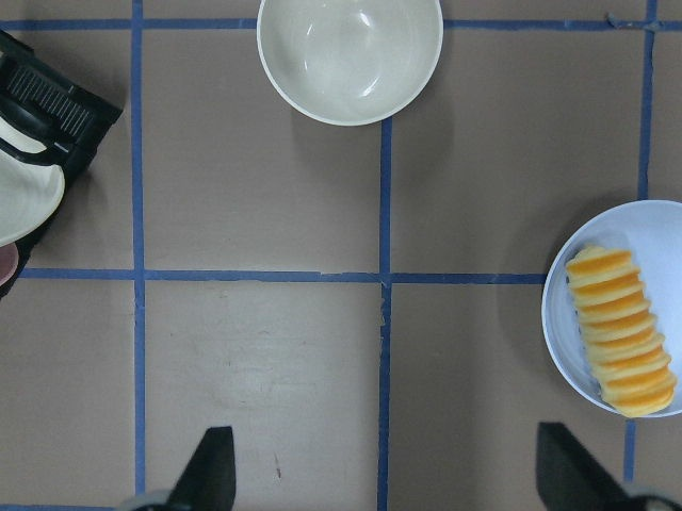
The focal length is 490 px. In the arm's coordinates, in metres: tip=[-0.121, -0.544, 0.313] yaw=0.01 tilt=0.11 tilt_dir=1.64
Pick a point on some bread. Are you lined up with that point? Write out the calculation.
Bread: at (620, 344)
Where the gripper would land: (362, 315)
Offset right in the picture ≈ 0.226 m
Offset up in the picture ≈ -0.023 m
Picture right, in the arm's axes = (cos(yaw), sin(yaw)) = (cos(0.01), sin(0.01)) = (1.000, 0.010)
Picture up, in the arm's axes = (-sin(yaw), cos(yaw)) = (-0.010, 1.000)
Move = offset right × picture right + offset up × picture up = 0.226 × (1.000, 0.010) + (-0.023) × (-0.010, 1.000) = (0.226, -0.021) m
Goal = tip + move = (-0.121, -0.544) + (0.226, -0.021) = (0.105, -0.565) m
Distance to move = √(0.226² + (-0.021)²) = 0.227 m
Lined up (within 0.02 m)? 0.227 ≥ 0.02, so no
